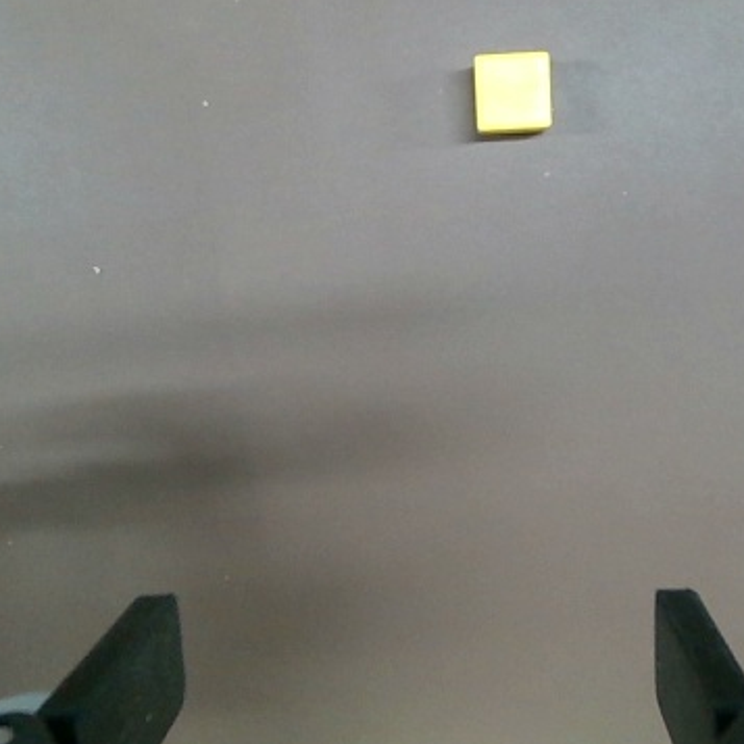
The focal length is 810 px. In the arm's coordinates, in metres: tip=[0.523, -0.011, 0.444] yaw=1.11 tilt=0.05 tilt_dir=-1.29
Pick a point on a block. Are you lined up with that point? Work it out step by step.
Block: at (511, 90)
Where the gripper would land: (474, 300)
Gap right in the picture: about 0.027 m
Gap up in the picture: about 0.150 m
Picture right, in the arm's axes = (cos(yaw), sin(yaw)) = (cos(1.11), sin(1.11)) = (0.445, 0.896)
Picture up, in the arm's axes = (-sin(yaw), cos(yaw)) = (-0.896, 0.445)
Move = gap right * picture right + gap up * picture up = 0.027 * (0.445, 0.896) + 0.150 * (-0.896, 0.445) = (-0.122, 0.091) m
New position = tip + move = (0.523, -0.011) + (-0.122, 0.091) = (0.401, 0.080) m
Distance to move = sqrt((-0.122)^2 + 0.091^2) = 0.152 m
Lined up (within 0.02 m)? 0.152 >= 0.02, so no
